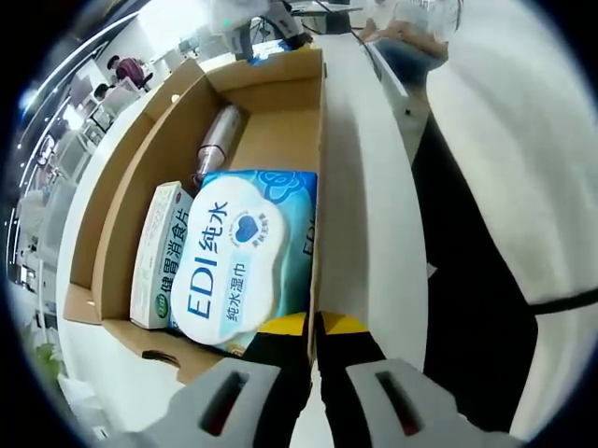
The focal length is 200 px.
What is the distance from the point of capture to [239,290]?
10.0 centimetres

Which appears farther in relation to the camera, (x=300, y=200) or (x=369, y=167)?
(x=369, y=167)

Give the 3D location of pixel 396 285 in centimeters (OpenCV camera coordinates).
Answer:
(7.4, 4.9, 15.1)

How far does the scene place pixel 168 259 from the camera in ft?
0.396

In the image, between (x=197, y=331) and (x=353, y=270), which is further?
(x=353, y=270)

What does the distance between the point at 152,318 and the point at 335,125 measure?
0.892 ft

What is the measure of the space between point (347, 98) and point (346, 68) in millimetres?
123

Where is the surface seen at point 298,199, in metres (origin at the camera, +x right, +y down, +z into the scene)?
(-0.007, -0.018, 0.126)

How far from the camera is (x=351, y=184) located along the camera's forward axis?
0.622ft

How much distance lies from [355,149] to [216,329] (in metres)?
0.211

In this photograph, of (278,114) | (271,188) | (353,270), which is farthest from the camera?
(278,114)

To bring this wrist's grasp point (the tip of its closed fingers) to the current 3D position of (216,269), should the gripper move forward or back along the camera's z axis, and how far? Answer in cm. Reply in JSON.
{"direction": "back", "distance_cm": 1.9}

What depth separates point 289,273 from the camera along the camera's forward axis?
4.31 inches

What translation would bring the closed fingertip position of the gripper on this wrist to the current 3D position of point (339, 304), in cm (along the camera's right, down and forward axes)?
(2.7, 1.3, 2.7)

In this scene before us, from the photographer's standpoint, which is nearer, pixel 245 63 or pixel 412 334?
pixel 412 334

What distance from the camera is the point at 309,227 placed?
12.6cm

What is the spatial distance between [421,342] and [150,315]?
21.7 cm

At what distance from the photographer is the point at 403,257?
0.159 meters

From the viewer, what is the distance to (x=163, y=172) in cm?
14.4

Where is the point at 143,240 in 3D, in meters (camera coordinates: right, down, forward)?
(-0.131, 0.011, 0.115)

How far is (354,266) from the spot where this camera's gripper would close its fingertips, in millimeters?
58

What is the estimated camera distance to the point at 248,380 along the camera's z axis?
0.166 ft

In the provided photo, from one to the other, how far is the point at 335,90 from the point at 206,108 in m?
0.194

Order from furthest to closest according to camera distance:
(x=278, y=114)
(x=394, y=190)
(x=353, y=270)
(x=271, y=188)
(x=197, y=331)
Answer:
(x=278, y=114), (x=394, y=190), (x=353, y=270), (x=271, y=188), (x=197, y=331)

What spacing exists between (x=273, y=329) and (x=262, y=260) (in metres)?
0.038

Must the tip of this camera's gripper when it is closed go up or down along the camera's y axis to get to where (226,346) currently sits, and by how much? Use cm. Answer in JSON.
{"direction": "down", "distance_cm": 2.1}

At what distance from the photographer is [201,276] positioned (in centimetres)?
10.4
